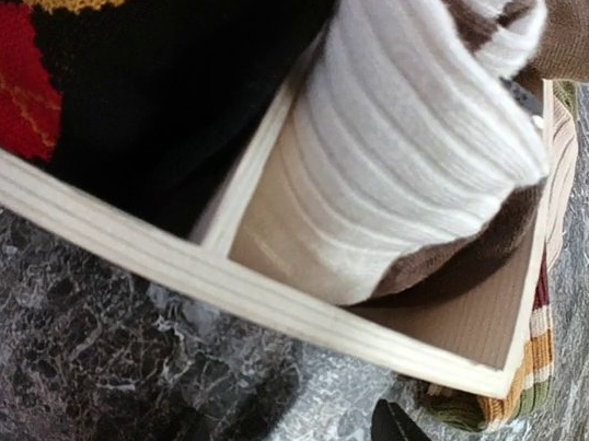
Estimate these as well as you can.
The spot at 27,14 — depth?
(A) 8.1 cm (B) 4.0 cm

B

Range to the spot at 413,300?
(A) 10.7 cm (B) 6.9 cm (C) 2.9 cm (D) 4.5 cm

A

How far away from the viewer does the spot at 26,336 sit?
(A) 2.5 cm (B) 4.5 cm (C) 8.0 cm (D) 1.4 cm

C

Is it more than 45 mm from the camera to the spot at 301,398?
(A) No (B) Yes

B

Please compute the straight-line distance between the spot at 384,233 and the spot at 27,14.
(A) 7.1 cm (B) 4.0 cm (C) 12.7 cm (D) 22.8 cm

A

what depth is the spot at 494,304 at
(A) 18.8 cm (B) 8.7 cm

B

